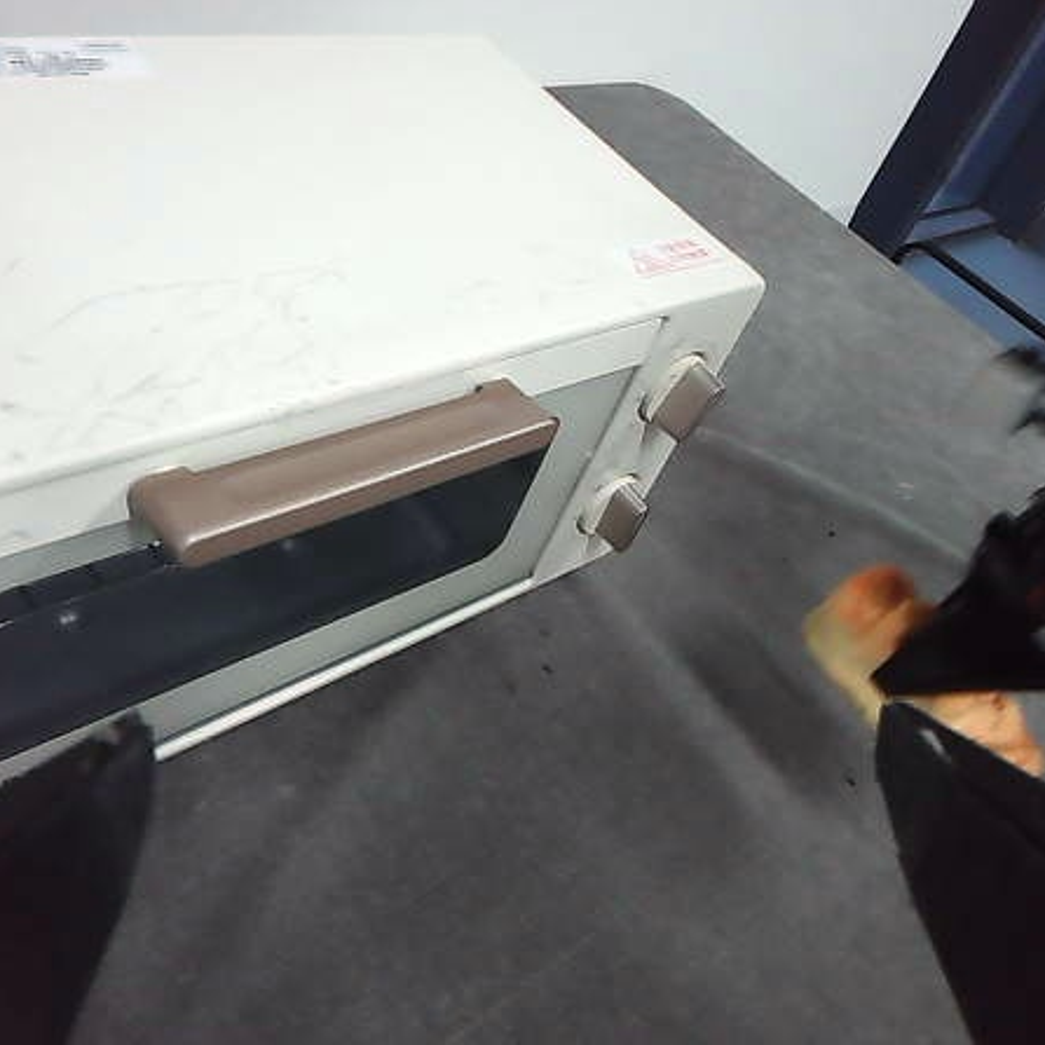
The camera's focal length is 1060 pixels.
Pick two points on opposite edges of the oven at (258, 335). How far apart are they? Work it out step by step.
Physical size: about 27.8 cm
Edge pixels: (258, 41), (258, 715)
Size in pixels = 715 - 41 = 674 px
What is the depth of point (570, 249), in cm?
40.8
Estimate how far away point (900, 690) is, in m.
0.43
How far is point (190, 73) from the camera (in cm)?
41.0
